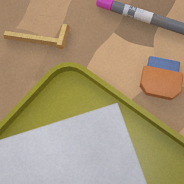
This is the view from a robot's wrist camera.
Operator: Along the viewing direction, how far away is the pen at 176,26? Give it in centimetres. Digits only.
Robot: 19.9
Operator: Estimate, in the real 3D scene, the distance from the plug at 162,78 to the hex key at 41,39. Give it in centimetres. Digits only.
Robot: 10.1
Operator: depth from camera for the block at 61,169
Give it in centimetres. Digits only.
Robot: 9.5
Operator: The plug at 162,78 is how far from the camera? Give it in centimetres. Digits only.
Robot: 18.4
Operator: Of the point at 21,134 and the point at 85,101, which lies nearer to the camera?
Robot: point at 21,134
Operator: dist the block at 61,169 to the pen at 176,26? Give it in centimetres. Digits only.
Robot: 15.5
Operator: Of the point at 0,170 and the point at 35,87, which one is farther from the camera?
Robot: point at 35,87
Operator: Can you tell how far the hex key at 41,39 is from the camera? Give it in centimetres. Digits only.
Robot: 20.3
